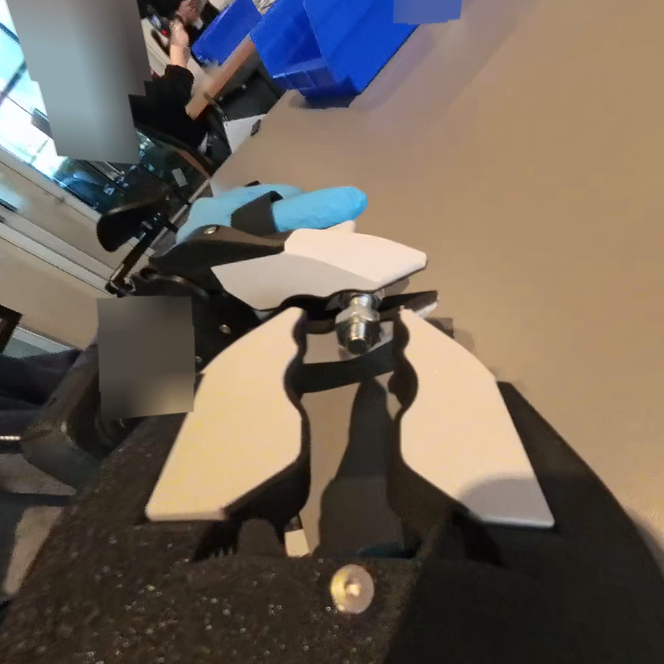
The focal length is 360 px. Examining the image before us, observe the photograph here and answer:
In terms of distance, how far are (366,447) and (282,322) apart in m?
0.098

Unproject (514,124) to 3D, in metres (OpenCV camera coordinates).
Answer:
(0.119, -0.135, 0.231)

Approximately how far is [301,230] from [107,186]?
472.3 cm

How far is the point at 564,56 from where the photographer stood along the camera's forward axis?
9.10 inches

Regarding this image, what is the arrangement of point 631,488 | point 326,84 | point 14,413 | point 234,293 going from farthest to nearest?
point 326,84 > point 14,413 > point 234,293 > point 631,488

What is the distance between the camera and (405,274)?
141 millimetres

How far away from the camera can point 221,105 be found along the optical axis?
163.2 centimetres

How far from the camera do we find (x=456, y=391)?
0.293 ft

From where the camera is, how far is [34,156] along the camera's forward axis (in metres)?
4.091

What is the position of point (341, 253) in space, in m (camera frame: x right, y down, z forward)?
(0.004, -0.031, 0.143)

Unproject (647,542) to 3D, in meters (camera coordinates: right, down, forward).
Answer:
(0.095, 0.064, 0.103)

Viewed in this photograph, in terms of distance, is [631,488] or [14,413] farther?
[14,413]

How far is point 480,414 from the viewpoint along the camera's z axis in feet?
0.271

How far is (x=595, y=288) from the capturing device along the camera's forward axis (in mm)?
148

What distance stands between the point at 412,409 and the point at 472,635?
45 millimetres

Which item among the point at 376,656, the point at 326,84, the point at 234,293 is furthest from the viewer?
the point at 326,84

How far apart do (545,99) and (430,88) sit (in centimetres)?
13.6

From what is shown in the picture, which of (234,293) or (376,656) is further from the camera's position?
(234,293)

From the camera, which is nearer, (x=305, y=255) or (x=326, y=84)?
(x=305, y=255)

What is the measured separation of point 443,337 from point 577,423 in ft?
0.223

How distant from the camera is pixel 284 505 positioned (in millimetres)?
72

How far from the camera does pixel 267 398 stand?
0.087 meters

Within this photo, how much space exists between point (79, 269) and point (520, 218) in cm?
333.4
